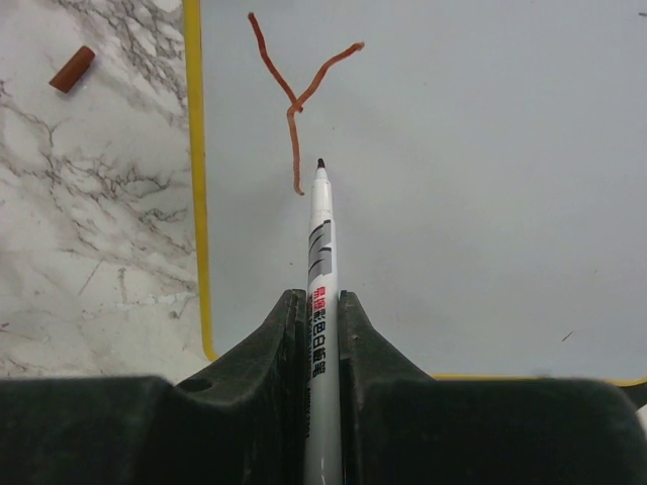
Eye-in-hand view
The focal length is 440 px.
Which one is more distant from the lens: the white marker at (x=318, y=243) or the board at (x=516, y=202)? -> board
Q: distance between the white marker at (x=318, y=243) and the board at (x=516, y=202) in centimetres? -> 13.0
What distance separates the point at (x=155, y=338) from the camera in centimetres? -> 32.0
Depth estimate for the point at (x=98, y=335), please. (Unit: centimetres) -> 31.5
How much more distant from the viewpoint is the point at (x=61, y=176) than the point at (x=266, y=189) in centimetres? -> 11.6
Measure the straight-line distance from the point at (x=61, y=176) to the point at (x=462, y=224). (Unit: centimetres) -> 29.3
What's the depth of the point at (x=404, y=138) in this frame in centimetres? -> 20.3
